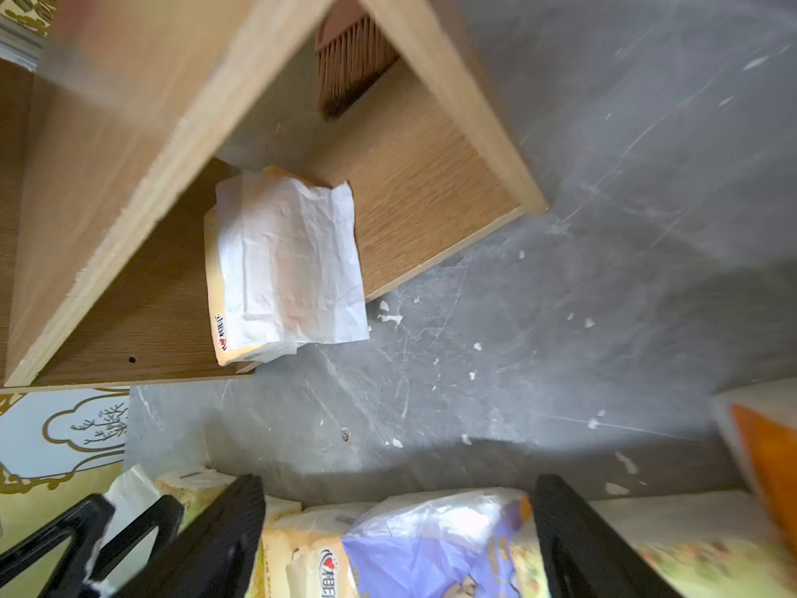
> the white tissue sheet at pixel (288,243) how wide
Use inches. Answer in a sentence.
The white tissue sheet at pixel (288,243) measures 3.8 inches across.
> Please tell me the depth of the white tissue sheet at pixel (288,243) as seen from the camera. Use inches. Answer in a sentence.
The estimated depth of the white tissue sheet at pixel (288,243) from the camera is 9.4 inches.
